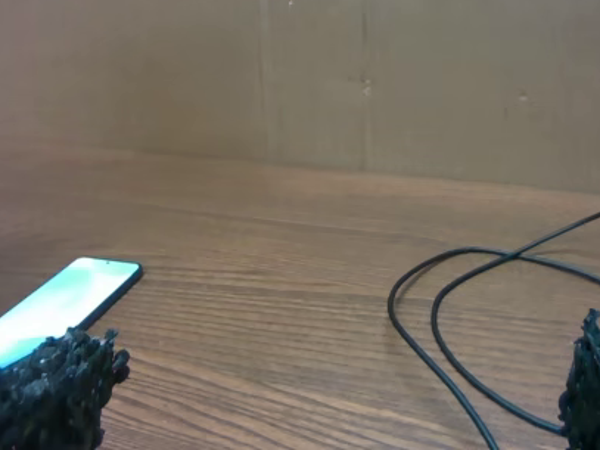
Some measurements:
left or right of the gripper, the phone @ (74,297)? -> left
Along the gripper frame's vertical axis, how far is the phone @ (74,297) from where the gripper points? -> 18.9 cm down
